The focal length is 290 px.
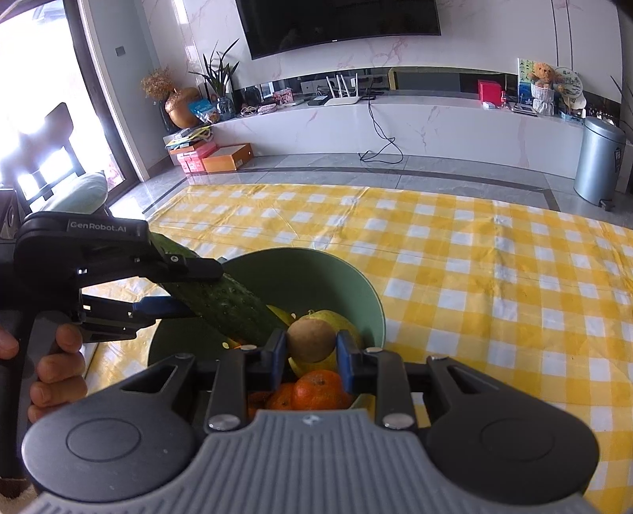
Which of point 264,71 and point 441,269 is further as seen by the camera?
point 264,71

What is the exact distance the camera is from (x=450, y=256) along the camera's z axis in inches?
13.60

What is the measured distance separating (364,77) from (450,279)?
1.704 meters

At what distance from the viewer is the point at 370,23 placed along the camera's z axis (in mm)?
1213

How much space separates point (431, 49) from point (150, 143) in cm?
243.1

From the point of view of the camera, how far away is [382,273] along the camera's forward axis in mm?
350

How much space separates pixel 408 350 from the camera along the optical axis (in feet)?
0.876

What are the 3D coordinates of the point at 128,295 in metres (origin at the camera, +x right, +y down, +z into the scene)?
(-0.305, 0.048, 0.423)

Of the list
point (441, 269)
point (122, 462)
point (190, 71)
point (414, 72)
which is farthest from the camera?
point (190, 71)

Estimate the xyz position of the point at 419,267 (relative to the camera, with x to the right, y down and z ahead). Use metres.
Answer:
(0.130, 0.001, 0.345)

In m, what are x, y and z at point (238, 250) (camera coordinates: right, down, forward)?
(-0.113, -0.025, 0.447)

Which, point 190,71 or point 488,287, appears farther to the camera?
point 190,71

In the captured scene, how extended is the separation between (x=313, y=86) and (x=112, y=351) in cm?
193.3

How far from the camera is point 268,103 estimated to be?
1940mm

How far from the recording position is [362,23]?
1.226 metres

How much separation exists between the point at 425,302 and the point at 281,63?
2.003 meters

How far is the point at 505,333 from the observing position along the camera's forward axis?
248mm

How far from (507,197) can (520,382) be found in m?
1.192

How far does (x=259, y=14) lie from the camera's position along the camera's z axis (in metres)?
1.355

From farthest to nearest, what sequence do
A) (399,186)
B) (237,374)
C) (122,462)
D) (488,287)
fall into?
1. (399,186)
2. (488,287)
3. (237,374)
4. (122,462)

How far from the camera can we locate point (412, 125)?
4.623ft

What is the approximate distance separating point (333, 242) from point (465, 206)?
220 mm

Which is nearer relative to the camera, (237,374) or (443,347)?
(237,374)
